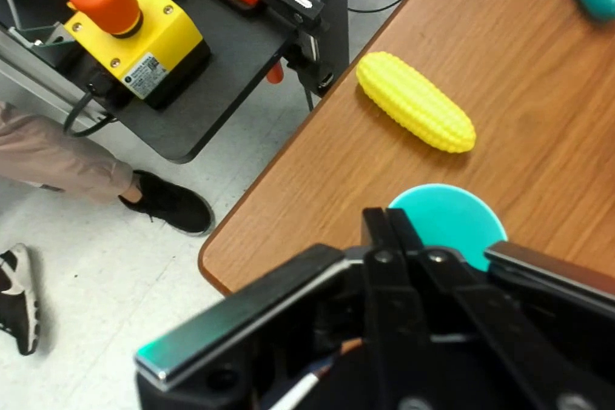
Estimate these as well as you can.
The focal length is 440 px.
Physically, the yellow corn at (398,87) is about 92 mm in length.
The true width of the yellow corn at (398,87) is 32 mm.
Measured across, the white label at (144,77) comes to 30 mm.
